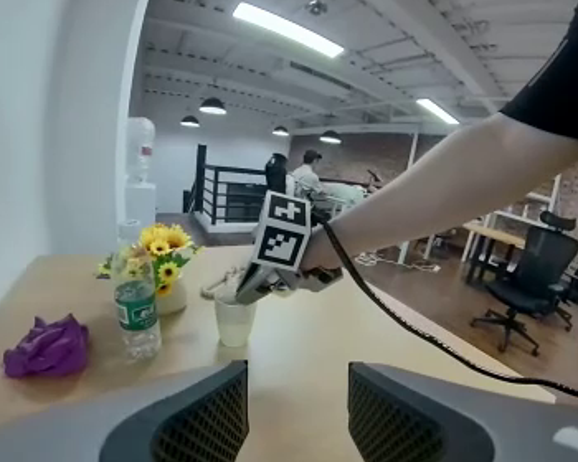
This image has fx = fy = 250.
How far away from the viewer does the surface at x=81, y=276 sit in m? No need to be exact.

Approximately 0.5 metres.

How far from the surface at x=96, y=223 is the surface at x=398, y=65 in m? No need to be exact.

Approximately 4.1 metres.

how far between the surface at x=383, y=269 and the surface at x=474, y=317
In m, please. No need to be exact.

Approximately 1.3 metres.

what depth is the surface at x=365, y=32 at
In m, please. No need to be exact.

Approximately 2.6 metres.

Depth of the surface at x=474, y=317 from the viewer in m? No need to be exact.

Approximately 2.0 metres.

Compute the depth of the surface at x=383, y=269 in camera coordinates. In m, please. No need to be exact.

Approximately 3.1 metres.

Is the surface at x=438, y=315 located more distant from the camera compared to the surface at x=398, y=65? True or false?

False.

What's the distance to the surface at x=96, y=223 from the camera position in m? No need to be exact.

Approximately 0.9 metres.

